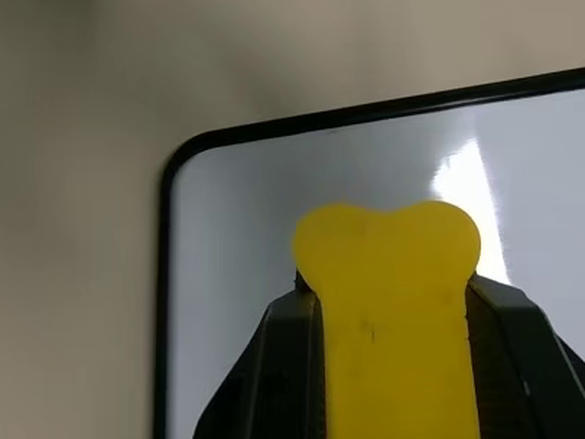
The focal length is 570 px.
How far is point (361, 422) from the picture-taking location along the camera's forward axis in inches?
3.08

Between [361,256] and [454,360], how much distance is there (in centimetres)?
2.2

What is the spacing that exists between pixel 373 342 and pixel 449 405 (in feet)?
0.049

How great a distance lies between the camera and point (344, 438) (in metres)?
0.076

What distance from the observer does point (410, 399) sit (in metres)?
0.082

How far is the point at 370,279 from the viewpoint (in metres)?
0.092

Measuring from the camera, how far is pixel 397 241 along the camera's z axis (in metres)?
0.094

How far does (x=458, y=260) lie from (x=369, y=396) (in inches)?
1.08

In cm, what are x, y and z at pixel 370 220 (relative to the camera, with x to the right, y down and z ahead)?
(1.3, 0.0, 9.6)

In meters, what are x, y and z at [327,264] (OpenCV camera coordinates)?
(0.006, 0.007, 0.090)

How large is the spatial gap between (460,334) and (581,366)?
21mm

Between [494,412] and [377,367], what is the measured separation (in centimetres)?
1.9

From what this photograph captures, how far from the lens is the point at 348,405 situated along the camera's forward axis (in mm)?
80

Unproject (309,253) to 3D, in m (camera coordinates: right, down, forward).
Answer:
(0.003, 0.006, 0.091)

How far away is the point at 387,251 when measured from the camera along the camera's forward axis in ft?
0.305

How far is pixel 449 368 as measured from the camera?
0.281ft

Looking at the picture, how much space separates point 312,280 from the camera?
0.293 feet
